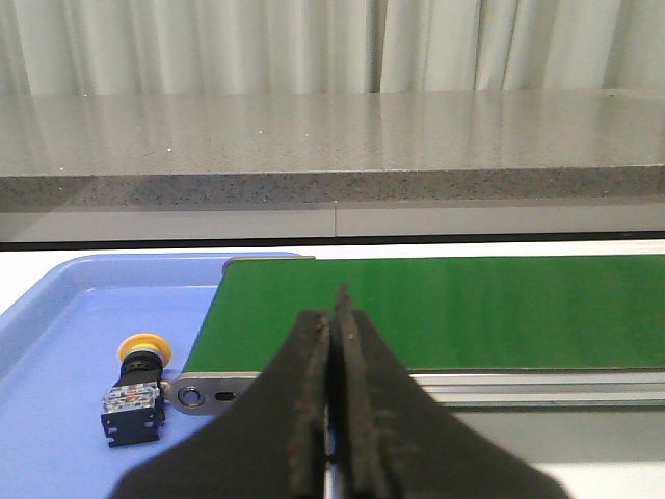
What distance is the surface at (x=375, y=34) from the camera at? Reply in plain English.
The distance between the lens and the surface at (x=375, y=34) is 1059mm.
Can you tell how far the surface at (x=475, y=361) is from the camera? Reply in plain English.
Along the camera's viewing axis, the surface at (x=475, y=361) is 309mm out.
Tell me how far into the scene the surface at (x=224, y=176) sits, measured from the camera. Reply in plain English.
Measured from the camera, the surface at (x=224, y=176) is 584mm away.
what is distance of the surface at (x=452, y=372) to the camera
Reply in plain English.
The camera's distance to the surface at (x=452, y=372) comes out to 300mm.
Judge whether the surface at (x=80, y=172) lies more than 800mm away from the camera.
No
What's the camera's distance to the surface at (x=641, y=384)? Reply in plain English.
The camera is separated from the surface at (x=641, y=384) by 301mm.
